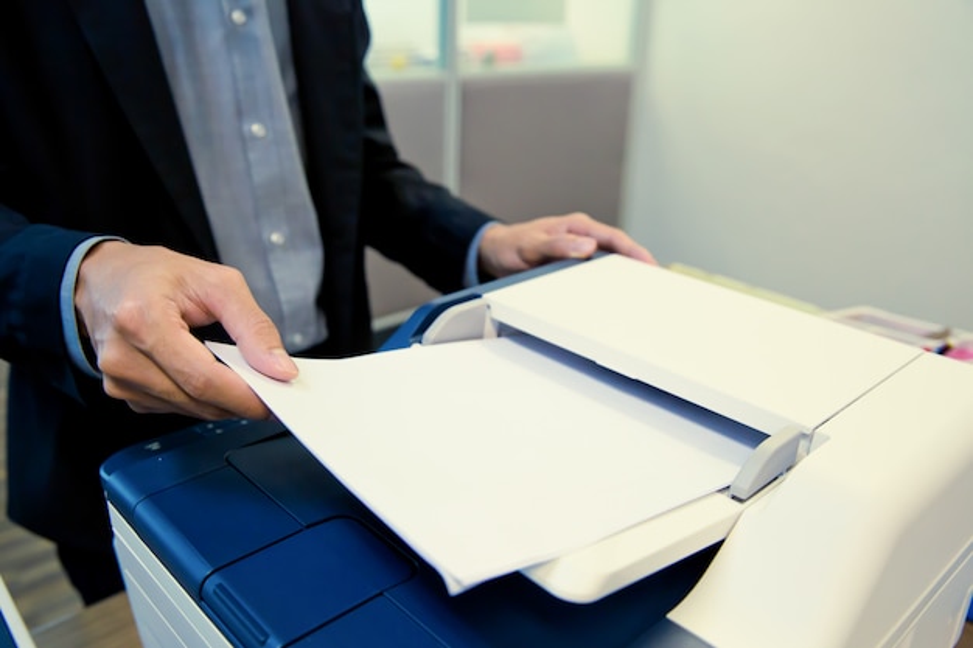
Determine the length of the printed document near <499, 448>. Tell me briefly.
A ruler laid along the printed document near <499, 448> would read about 12.1 inches.

